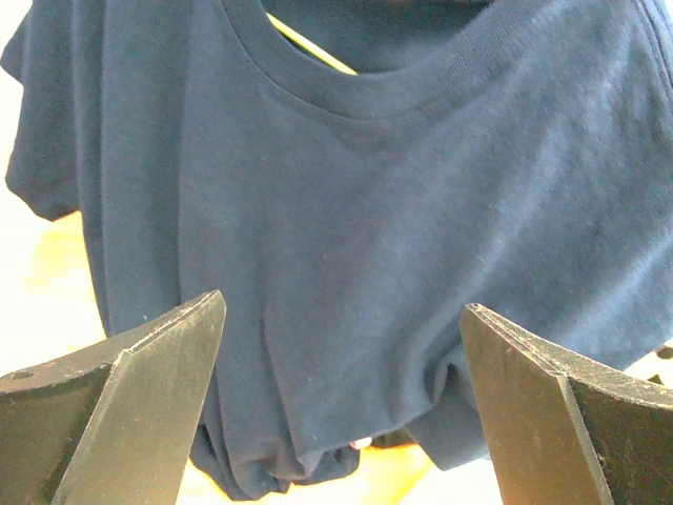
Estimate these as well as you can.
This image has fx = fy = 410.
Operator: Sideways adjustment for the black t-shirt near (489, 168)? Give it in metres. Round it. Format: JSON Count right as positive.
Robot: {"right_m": 0.06}
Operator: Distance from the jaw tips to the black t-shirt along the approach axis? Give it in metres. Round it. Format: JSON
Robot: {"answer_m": 0.06}
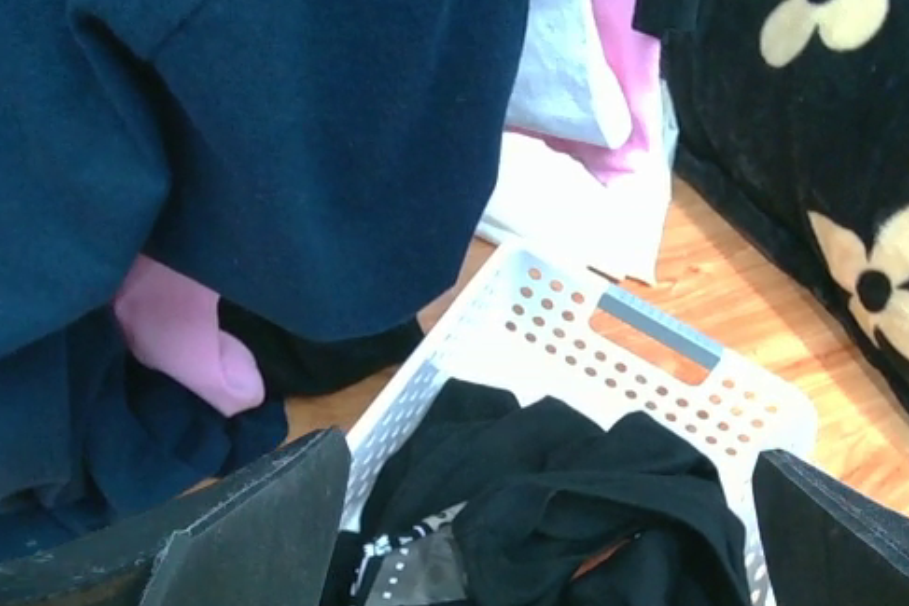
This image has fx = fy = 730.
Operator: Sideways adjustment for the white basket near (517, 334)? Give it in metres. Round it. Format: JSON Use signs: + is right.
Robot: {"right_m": -0.03}
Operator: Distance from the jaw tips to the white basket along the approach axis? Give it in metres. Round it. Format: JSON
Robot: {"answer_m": 0.24}
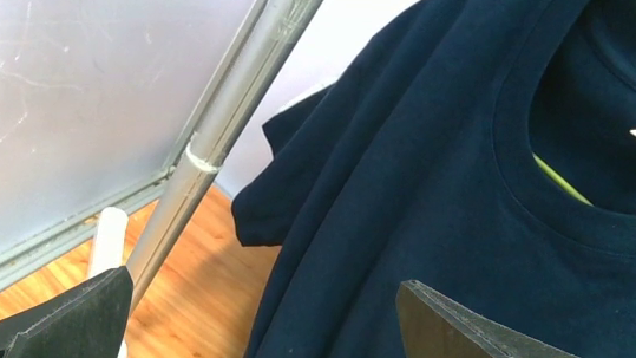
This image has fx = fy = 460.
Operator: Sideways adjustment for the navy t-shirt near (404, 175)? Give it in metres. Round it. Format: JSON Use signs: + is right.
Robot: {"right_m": 0.10}
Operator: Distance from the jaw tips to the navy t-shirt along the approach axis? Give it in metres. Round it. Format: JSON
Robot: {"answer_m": 0.17}
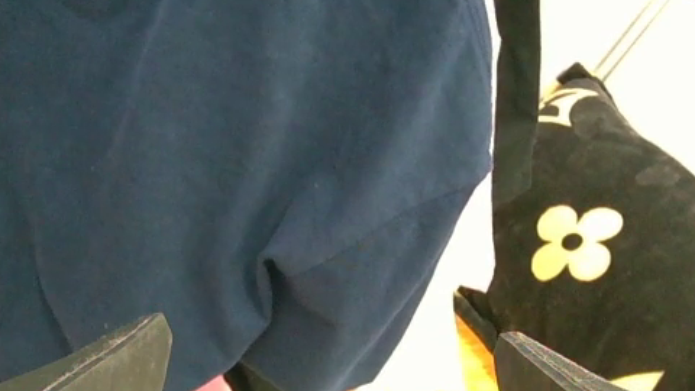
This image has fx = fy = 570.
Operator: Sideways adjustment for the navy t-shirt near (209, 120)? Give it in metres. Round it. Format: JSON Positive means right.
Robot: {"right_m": -0.05}
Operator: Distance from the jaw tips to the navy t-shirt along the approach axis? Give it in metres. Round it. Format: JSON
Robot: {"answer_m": 0.10}
